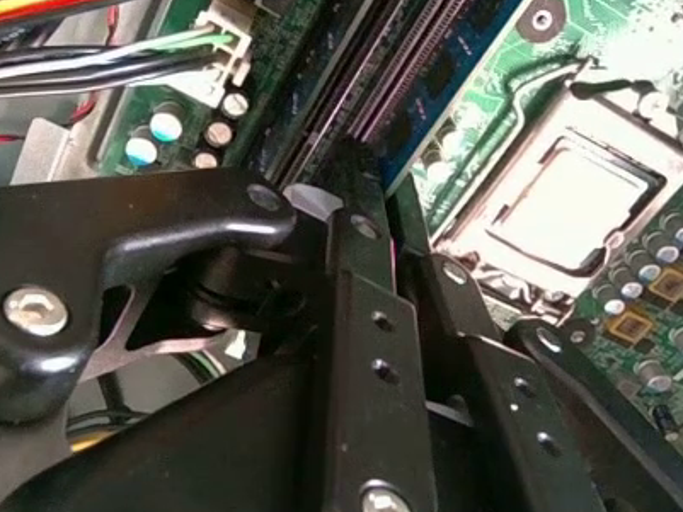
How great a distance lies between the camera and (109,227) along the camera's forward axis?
90 mm

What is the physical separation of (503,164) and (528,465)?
11.2 cm

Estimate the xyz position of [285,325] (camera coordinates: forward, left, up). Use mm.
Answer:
(109, 9, -11)

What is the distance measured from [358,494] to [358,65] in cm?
11.3

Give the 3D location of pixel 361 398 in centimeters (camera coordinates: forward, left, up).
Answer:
(8.2, -0.2, -1.7)

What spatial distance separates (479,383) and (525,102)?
9.9 centimetres

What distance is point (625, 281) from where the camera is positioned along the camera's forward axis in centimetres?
20.4

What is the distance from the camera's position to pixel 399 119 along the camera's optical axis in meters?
0.16

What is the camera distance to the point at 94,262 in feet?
0.27

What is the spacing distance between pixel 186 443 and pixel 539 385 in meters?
0.05

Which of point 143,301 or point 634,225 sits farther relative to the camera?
point 634,225

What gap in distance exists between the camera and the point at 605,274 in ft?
0.68

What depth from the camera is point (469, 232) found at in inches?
7.54

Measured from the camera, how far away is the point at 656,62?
0.17 m

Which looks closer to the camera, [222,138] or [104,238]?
[104,238]

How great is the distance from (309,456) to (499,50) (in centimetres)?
12.4

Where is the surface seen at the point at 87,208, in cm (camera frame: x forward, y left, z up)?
(9.1, 3.5, 0.7)

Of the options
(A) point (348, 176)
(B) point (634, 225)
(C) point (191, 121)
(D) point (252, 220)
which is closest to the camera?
(D) point (252, 220)

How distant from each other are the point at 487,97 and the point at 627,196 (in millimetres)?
49

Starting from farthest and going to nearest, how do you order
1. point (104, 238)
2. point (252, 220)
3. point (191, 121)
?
1. point (191, 121)
2. point (252, 220)
3. point (104, 238)

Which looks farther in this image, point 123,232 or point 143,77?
point 143,77

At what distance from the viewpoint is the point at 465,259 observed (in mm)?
197

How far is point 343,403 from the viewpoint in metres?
0.08
